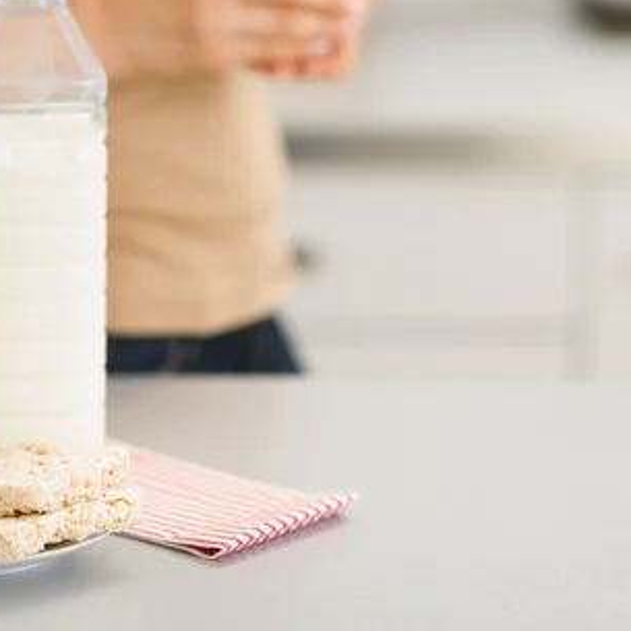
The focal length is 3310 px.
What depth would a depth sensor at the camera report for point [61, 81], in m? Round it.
1.8 meters.
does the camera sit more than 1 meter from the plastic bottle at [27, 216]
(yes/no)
Yes.
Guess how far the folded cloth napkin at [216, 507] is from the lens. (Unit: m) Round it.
1.7 meters.
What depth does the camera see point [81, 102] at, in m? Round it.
1.8 meters.
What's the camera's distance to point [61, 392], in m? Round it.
1.7 meters.
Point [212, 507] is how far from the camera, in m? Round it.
1.7 meters.
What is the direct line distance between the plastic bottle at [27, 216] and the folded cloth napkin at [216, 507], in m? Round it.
0.2 meters.
